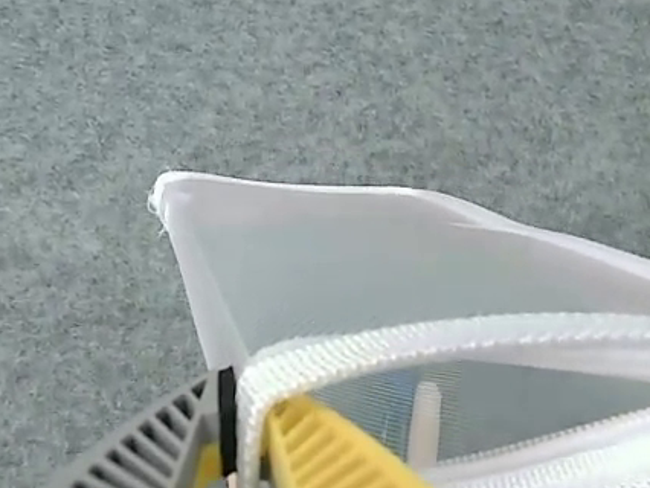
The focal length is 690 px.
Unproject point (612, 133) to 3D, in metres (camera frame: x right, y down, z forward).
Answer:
(0.153, -0.059, 0.390)

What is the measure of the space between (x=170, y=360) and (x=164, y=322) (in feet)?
0.054

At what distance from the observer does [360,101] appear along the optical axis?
0.359 meters

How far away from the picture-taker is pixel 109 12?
346 mm

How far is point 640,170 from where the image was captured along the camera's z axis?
381 mm

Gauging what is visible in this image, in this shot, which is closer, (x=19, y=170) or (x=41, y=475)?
(x=41, y=475)

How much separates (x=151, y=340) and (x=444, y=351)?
17.5 cm

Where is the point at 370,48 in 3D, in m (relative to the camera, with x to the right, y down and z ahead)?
(0.023, -0.104, 0.377)

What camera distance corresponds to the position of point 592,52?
1.363ft

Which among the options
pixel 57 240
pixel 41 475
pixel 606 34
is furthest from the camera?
pixel 606 34

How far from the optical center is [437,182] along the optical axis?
1.135 ft

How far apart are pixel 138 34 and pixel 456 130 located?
16.7 centimetres

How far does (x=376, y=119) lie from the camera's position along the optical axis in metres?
0.356

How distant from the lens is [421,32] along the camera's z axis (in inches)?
15.45

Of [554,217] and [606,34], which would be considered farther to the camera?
[606,34]

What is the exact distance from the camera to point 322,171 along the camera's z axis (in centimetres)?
33.2

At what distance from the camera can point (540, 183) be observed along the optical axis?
14.23 inches

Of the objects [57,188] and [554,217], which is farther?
[554,217]

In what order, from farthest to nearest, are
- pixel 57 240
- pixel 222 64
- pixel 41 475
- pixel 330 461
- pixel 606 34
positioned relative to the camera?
1. pixel 606 34
2. pixel 222 64
3. pixel 57 240
4. pixel 41 475
5. pixel 330 461

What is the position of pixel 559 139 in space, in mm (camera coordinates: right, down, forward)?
(122, -54, 378)

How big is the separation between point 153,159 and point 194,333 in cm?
8.6

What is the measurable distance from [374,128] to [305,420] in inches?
10.02

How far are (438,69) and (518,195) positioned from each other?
0.270ft
